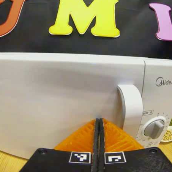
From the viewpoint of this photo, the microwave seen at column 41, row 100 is 13 centimetres away.
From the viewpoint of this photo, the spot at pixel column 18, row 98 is 13 centimetres away.
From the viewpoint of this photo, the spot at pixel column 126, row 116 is 12 centimetres away.
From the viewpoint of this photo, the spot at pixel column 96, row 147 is 9 centimetres away.
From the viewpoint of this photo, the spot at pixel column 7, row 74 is 12 centimetres away.
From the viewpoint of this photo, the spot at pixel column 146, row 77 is 13 centimetres away.
